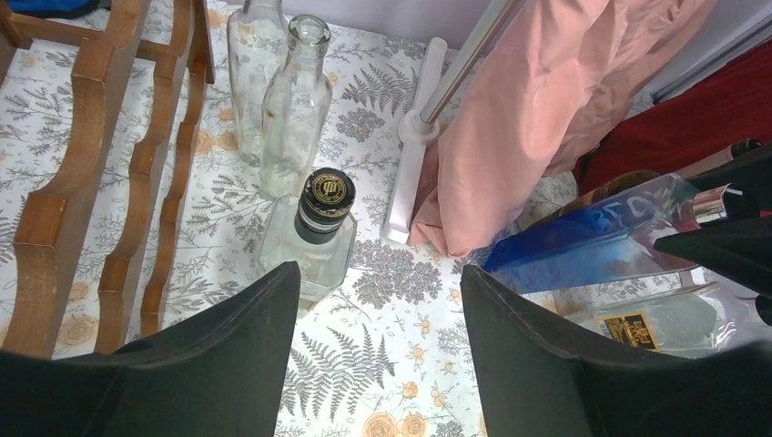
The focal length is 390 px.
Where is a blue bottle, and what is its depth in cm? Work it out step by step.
Position in the image: (591, 248)
Edges: (605, 199), (636, 276)
Size in the image = √((636 - 605)² + (276 - 199)²) = 83 px
True size ≈ 7.3 cm
Depth = focal length · true size / size in the image = 390 · 7.3 / 83 = 34.3 cm
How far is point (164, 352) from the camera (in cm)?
6.9
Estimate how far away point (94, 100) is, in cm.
21.7
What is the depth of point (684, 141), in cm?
51.3
